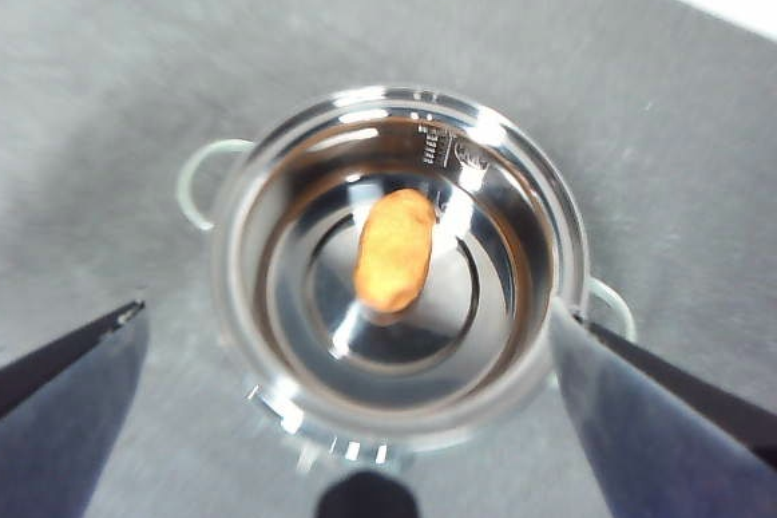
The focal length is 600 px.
Which way is the orange-brown potato at (396,249) from the fingertips, left or right, and how far? Answer: Right 0.026 m
how far from the pot at (232,284) are the gripper tips right now Answer: 0.263 m
Along the approach direction, how far must the gripper still advance to reach the orange-brown potato at (396,249)? Answer: 0.254 m
